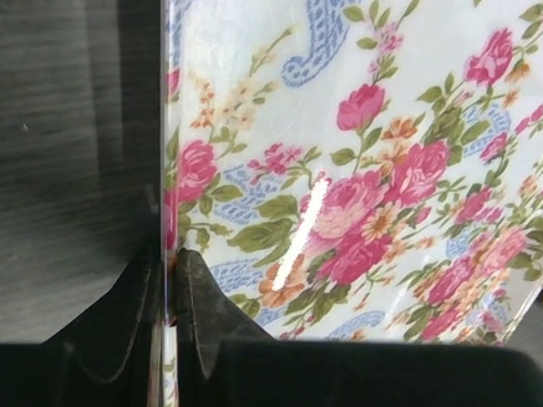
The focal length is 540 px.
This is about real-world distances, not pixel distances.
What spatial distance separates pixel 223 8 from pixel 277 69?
24 mm

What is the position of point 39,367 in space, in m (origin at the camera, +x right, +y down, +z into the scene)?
(-0.014, 0.010, 0.031)

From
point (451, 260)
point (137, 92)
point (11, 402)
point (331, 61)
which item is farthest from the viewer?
point (451, 260)

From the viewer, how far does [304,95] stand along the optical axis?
14.3 centimetres

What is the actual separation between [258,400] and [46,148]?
0.092 meters

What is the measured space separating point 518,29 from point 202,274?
12.9 centimetres

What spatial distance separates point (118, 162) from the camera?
4.79 inches

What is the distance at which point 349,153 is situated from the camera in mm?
169

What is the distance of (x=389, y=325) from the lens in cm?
25.8

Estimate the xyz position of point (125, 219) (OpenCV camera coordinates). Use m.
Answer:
(-0.038, 0.004, 0.134)

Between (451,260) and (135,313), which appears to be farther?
(451,260)

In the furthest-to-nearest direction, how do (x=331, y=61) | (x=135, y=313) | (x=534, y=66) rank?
(x=534, y=66) > (x=331, y=61) > (x=135, y=313)

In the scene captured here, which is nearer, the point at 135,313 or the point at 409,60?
the point at 135,313

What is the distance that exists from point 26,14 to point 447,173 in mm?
161

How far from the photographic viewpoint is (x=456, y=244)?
9.77 inches

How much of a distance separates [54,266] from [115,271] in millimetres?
19

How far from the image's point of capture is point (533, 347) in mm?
477

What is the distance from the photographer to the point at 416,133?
18.2cm

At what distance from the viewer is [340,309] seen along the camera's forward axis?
0.225 metres

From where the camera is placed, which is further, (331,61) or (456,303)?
(456,303)

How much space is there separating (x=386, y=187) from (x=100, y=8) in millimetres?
121

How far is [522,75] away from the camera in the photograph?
19.7cm

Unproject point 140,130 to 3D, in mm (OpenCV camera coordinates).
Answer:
(-30, -17, 120)
